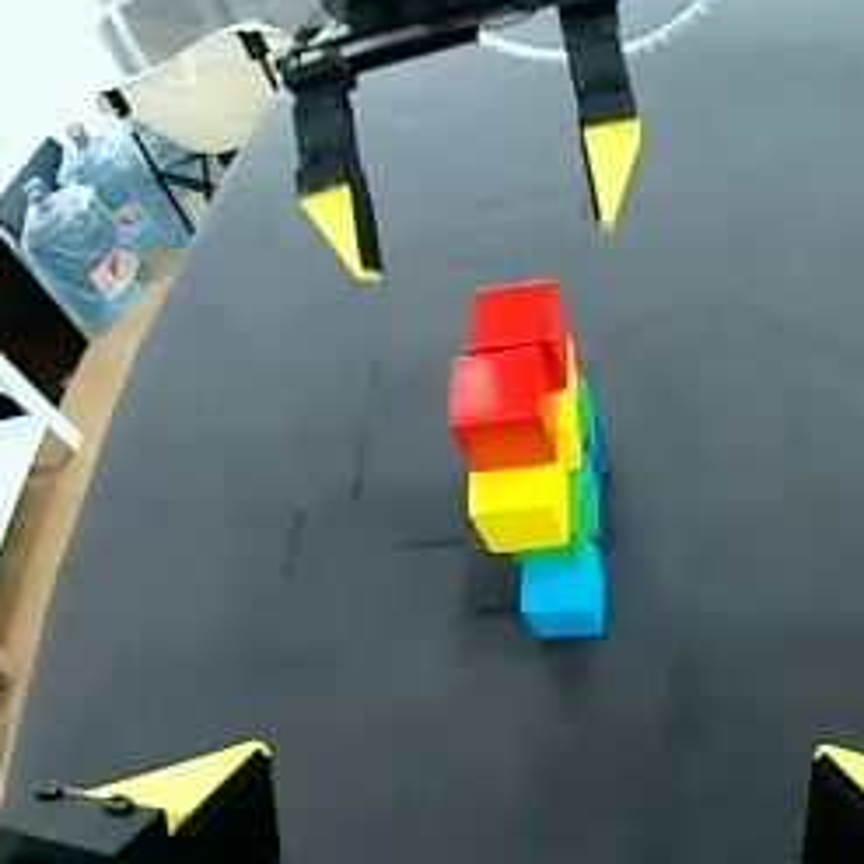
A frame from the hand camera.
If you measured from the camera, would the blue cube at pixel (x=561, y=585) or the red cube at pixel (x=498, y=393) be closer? red cube
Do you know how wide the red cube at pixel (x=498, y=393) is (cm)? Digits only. 3.3
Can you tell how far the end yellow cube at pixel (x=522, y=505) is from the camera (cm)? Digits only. 25.0
